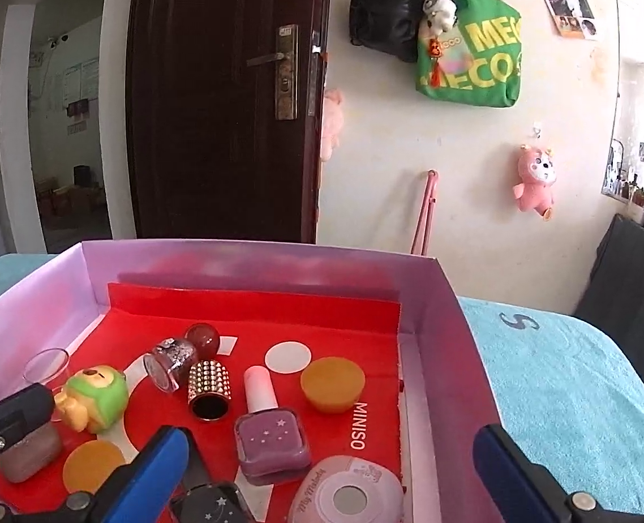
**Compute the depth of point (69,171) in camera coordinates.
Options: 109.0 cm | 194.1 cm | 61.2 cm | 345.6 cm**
345.6 cm

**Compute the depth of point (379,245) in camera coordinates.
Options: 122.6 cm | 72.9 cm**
122.6 cm

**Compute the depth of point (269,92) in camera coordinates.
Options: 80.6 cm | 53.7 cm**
80.6 cm

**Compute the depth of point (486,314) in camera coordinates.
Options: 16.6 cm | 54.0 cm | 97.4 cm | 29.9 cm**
29.9 cm

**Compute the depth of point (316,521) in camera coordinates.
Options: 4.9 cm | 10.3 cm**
10.3 cm

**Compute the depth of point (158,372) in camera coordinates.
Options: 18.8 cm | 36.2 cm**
18.8 cm

